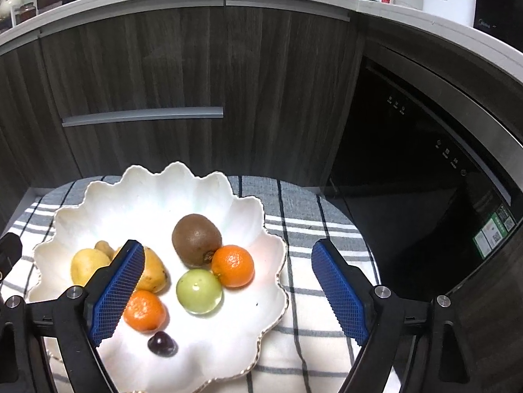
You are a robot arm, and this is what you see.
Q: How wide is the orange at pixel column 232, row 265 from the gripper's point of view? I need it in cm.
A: 4.2 centimeters
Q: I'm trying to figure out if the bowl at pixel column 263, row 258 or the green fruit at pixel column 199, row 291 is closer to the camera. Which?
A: the green fruit
